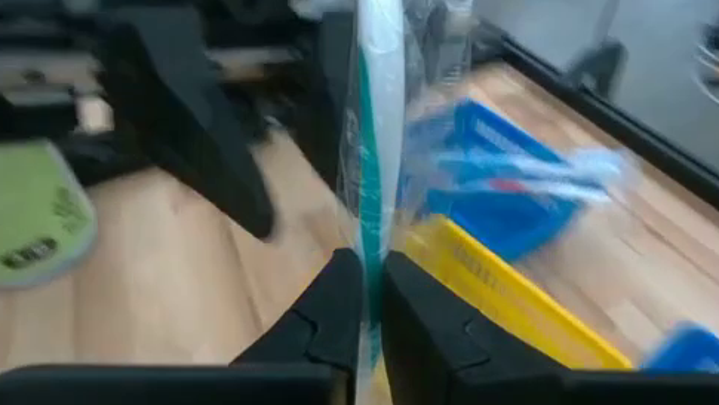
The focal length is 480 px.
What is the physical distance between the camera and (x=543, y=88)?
1.836 feet

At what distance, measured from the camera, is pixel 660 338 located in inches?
13.50

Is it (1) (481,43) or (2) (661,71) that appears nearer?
(1) (481,43)

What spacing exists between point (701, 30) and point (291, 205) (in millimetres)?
2643

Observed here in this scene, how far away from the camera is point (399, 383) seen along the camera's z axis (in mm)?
86

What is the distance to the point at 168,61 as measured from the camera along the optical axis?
0.472 feet

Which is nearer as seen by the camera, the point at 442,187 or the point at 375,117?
the point at 375,117

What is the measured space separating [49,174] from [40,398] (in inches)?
15.56

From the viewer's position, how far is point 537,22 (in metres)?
2.476

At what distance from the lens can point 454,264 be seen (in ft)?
1.167

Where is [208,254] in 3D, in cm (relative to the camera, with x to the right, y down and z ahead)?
(-13.0, 4.4, 40.6)

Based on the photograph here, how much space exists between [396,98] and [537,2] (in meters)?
2.928

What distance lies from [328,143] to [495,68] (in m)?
0.484

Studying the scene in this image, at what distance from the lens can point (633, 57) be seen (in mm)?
2196

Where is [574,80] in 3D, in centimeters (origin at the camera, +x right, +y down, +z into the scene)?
(23.2, -13.2, 52.9)

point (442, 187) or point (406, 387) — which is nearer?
point (406, 387)

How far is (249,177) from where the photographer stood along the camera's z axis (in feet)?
0.441
